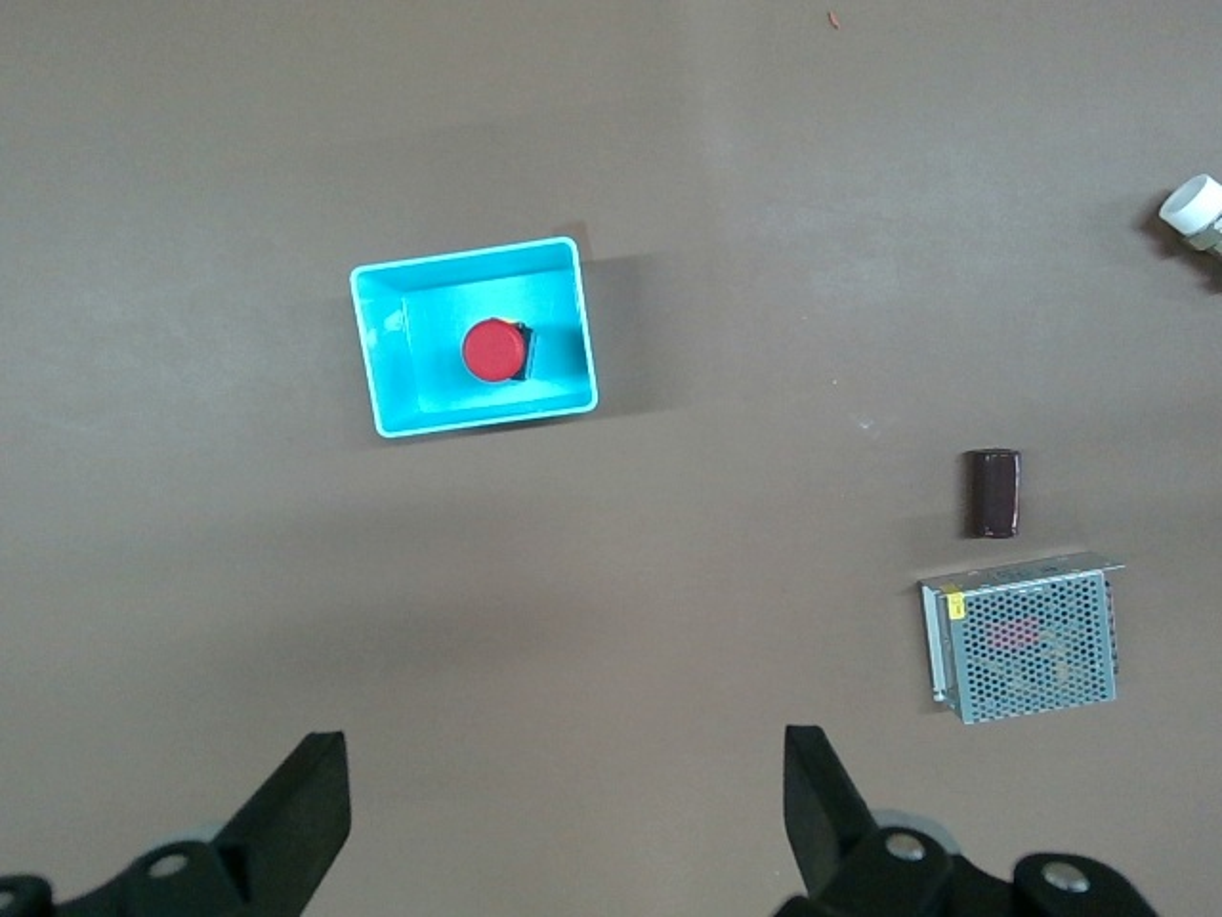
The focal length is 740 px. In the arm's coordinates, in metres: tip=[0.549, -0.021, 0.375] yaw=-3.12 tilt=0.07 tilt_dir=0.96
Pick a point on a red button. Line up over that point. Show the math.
Red button: pixel (493, 348)
Where the gripper would land: (625, 474)
Gap right in the picture ≈ -0.077 m
Gap up in the picture ≈ 0.092 m
Picture right, in the arm's axes = (cos(yaw), sin(yaw)) = (cos(-3.12), sin(-3.12)) = (-1.000, -0.022)
Picture up, in the arm's axes = (-sin(yaw), cos(yaw)) = (0.022, -1.000)
Move = gap right · picture right + gap up · picture up = -0.077 · (-1.000, -0.022) + 0.092 · (0.022, -1.000) = (0.079, -0.090) m
Goal = tip + move = (0.549, -0.021) + (0.079, -0.090) = (0.628, -0.111) m
Length of the move = √(0.079² + (-0.090)²) = 0.120 m
Lined up before moving (within 0.02 m)? 0.120 ≥ 0.02, so no
